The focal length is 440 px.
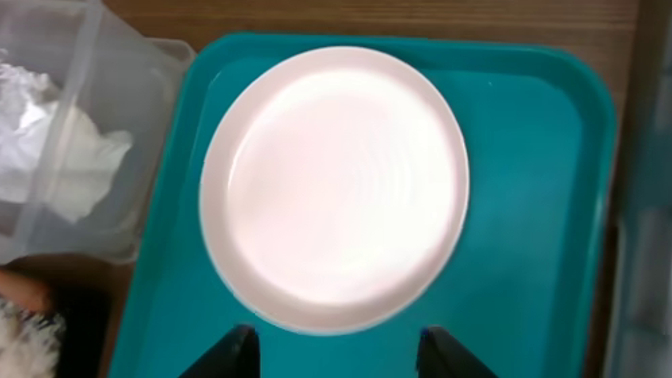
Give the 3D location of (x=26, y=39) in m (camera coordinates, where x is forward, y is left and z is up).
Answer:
(0.447, 0.319, 0.154)

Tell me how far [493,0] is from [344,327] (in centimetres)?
23.5

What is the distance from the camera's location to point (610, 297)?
0.23 metres

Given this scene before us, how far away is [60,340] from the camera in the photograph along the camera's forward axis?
37.3 centimetres

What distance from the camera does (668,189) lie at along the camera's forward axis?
168 millimetres

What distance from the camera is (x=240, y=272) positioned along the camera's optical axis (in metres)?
0.30

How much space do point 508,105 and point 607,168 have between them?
68 millimetres

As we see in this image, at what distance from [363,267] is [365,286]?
1.2cm

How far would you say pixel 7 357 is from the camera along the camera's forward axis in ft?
1.27

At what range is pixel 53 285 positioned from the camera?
14.82 inches

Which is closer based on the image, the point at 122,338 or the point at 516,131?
the point at 516,131

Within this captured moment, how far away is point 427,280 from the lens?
10.28 inches

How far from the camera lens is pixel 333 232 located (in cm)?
29.6

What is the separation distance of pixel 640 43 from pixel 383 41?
150mm

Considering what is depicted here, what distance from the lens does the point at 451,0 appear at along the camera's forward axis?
302mm

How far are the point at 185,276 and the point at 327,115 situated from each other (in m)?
0.17

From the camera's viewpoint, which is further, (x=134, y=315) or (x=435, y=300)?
(x=134, y=315)

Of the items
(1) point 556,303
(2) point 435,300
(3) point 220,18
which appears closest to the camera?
(1) point 556,303

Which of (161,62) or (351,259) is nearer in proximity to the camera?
(351,259)

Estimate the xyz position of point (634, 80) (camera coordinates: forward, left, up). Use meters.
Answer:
(0.241, -0.167, 0.061)

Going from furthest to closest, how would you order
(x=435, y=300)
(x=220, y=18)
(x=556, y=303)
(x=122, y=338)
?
1. (x=220, y=18)
2. (x=122, y=338)
3. (x=435, y=300)
4. (x=556, y=303)

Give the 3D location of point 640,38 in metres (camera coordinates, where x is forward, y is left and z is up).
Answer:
(0.240, -0.169, 0.084)

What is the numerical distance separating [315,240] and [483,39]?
0.18 m
